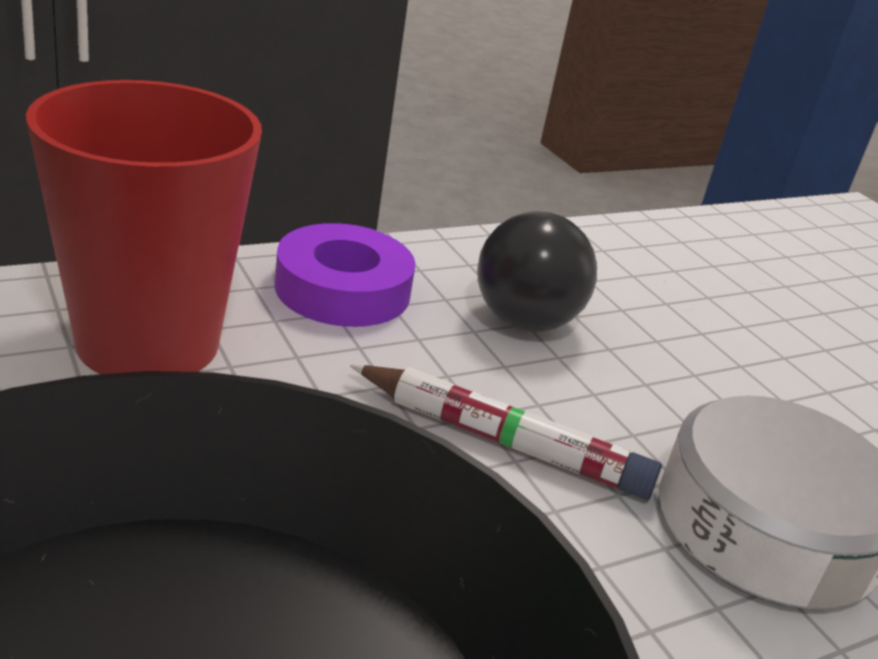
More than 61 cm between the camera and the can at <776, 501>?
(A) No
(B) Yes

(A)

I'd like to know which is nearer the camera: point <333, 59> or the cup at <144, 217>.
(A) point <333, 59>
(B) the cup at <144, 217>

(B)

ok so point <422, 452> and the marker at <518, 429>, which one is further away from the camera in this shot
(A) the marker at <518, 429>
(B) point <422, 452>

(A)

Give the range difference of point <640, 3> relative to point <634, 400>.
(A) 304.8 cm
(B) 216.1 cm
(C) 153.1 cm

(B)

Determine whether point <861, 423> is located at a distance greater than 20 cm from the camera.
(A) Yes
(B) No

(A)

